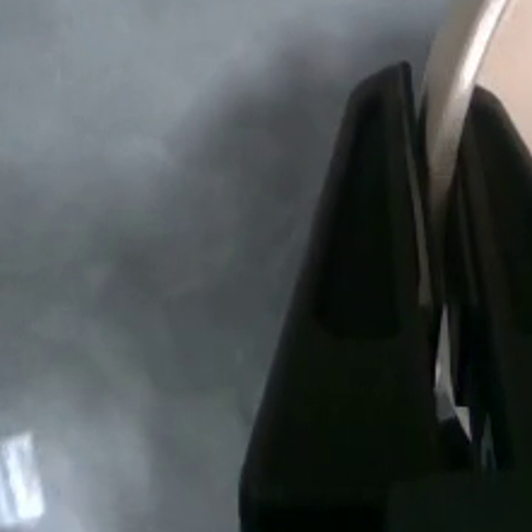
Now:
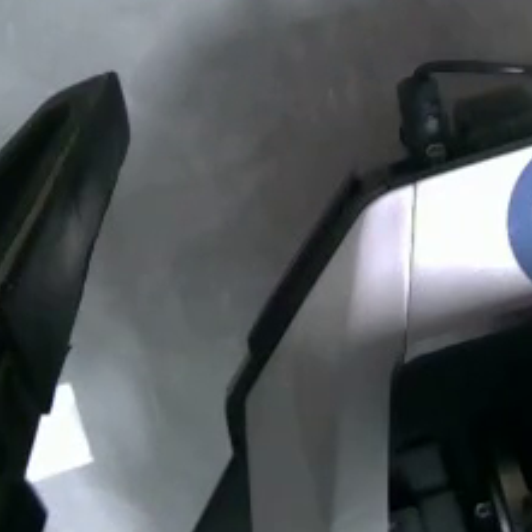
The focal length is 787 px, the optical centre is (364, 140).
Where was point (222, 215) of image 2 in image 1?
[241, 271]
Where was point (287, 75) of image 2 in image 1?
[316, 141]
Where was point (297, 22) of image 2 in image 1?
[330, 92]
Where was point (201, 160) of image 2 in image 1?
[226, 216]
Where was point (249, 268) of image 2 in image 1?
[262, 324]
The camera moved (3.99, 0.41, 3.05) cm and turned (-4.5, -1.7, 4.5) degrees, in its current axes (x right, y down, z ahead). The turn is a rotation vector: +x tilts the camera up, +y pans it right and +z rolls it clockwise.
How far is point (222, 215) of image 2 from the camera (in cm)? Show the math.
Match in image 1: (241, 271)
Lens distortion: small
Corrected for the turn = (241, 271) rotated by (4.5, 1.7, -4.5) degrees = (274, 216)
Parallax in x = 274 - 222 = 52 px
Pixels from centre = 274 - 364 = -90 px
Depth = (focal length * move right - pixels from centre * move ahead) / parallax = (787 * 3.99 - (-90) * 3.05) / 52 = (3140.13 - (-274.5)) / 52 = 3414.63 / 52 = 65.7 cm
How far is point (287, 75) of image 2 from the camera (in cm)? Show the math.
Match in image 1: (316, 141)
Lens distortion: small
Corrected for the turn = (316, 141) rotated by (4.5, 1.7, -4.5) degrees = (337, 82)
Parallax in x = 337 - 287 = 50 px
Pixels from centre = 337 - 364 = -27 px
Depth = (focal length * move right - pixels from centre * move ahead) / parallax = (787 * 3.99 - (-27) * 3.05) / 50 = (3140.13 - (-82.35)) / 50 = 3222.48 / 50 = 64.4 cm
